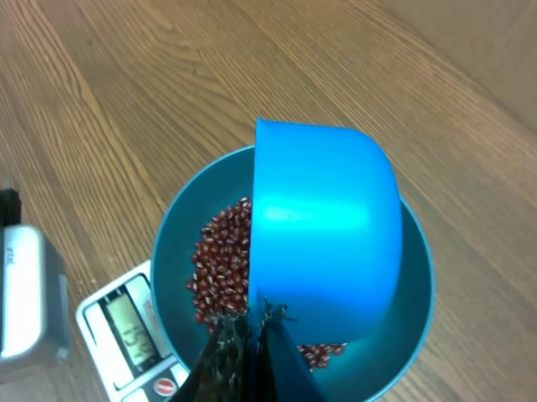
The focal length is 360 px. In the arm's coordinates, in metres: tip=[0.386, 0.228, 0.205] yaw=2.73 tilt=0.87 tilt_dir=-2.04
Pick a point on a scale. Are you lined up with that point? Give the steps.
Scale: pixel (142, 373)
Spot straight below the gripper: (242, 357)
Gap right in the image ≈ -0.073 m
Gap up in the image ≈ -0.012 m
Image right, in the arm's axes = (cos(yaw), sin(yaw)) = (cos(2.73), sin(2.73)) = (-0.916, 0.400)
Image up, in the arm's axes = (-sin(yaw), cos(yaw)) = (-0.400, -0.916)
Move = gap right × image right + gap up × image up = -0.073 × (-0.916, 0.400) + (-0.012) × (-0.400, -0.916) = (0.072, -0.018) m
Goal = tip + move = (0.386, 0.228) + (0.072, -0.018) = (0.458, 0.210) m
Distance to move = √(0.072² + (-0.018)²) = 0.074 m
Lined up (within 0.02 m)? 0.074 ≥ 0.02, so no
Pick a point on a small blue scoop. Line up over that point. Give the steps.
Small blue scoop: pixel (326, 232)
Spot straight below the gripper: (242, 357)
Gap right in the image ≈ 0.018 m
Gap up in the image ≈ 0.024 m
Image right, in the arm's axes = (cos(yaw), sin(yaw)) = (cos(2.73), sin(2.73)) = (-0.916, 0.400)
Image up, in the arm's axes = (-sin(yaw), cos(yaw)) = (-0.400, -0.916)
Move = gap right × image right + gap up × image up = 0.018 × (-0.916, 0.400) + 0.024 × (-0.400, -0.916) = (-0.026, -0.015) m
Goal = tip + move = (0.386, 0.228) + (-0.026, -0.015) = (0.360, 0.213) m
Distance to move = √((-0.026)² + (-0.015)²) = 0.030 m
Lined up before the move (within 0.02 m)? 0.030 ≥ 0.02, so no
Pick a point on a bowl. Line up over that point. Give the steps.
Bowl: pixel (364, 372)
Spot straight below the gripper: (242, 357)
Gap right in the image ≈ 0.071 m
Gap up in the image ≈ -0.010 m
Image right, in the arm's axes = (cos(yaw), sin(yaw)) = (cos(2.73), sin(2.73)) = (-0.916, 0.400)
Image up, in the arm's axes = (-sin(yaw), cos(yaw)) = (-0.400, -0.916)
Move = gap right × image right + gap up × image up = 0.071 × (-0.916, 0.400) + (-0.010) × (-0.400, -0.916) = (-0.061, 0.038) m
Goal = tip + move = (0.386, 0.228) + (-0.061, 0.038) = (0.325, 0.266) m
Distance to move = √((-0.061)² + 0.038²) = 0.072 m
Lined up before the move (within 0.02 m)? 0.072 ≥ 0.02, so no
